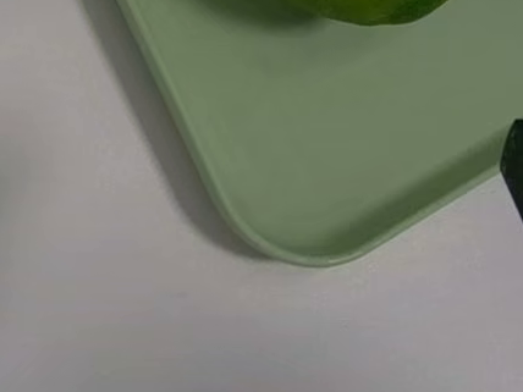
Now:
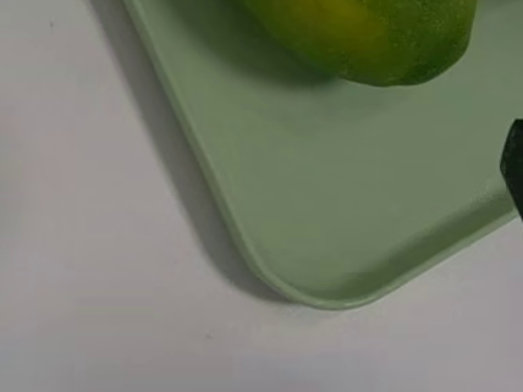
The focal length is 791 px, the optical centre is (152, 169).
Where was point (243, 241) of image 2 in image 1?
[219, 195]
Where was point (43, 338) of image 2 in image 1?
[5, 303]
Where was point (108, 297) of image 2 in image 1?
[75, 257]
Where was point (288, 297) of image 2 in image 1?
[269, 254]
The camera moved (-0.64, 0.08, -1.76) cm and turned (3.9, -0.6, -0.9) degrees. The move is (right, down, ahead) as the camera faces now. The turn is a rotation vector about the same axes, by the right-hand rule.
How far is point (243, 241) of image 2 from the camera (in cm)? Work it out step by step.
Same point in image 1: (219, 195)
Lens distortion: small
With the camera's turn undone = (219, 195) rotated by (-3.9, 0.6, 0.9) degrees = (227, 250)
Shift in x = 227 - 243 = -16 px
Pixels from centre = 227 - 152 = 75 px
Depth = (focal length * move right - pixels from centre * move ahead) / shift = (791 * (-0.64) - 75 * (-1.76)) / (-16) = (-506.24 - (-132)) / (-16) = -374.24 / (-16) = 23.4 cm
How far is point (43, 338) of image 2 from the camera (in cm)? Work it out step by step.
Same point in image 1: (5, 303)
Lens distortion: small
With the camera's turn undone = (5, 303) rotated by (-3.9, 0.6, 0.9) degrees = (9, 356)
Shift in x = 9 - 43 = -34 px
Pixels from centre = 9 - 152 = -143 px
Depth = (focal length * move right - pixels from centre * move ahead) / shift = (791 * (-0.64) - (-143) * (-1.76)) / (-34) = (-506.24 - 251.68) / (-34) = -757.92 / (-34) = 22.3 cm
